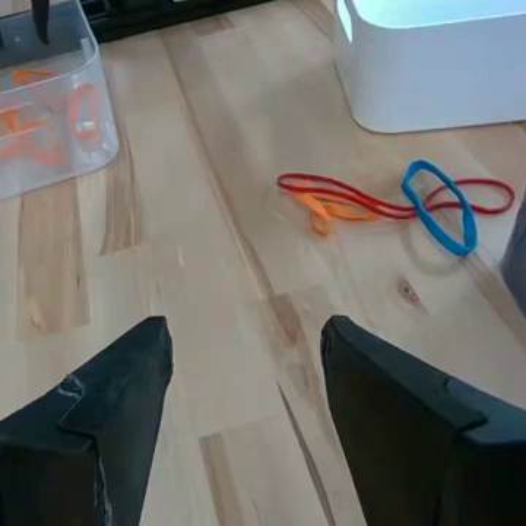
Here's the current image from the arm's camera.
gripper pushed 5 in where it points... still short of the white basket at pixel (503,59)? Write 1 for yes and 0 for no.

1

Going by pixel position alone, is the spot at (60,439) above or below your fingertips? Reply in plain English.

The spot at (60,439) appears below the fingertips in the photo.

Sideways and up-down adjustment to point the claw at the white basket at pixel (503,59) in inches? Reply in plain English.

Needs 6.7 in to the right and 2.7 in up to point at the white basket at pixel (503,59).

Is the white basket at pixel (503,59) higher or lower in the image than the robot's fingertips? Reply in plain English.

In the image, the white basket at pixel (503,59) appears higher than the robot's fingertips.

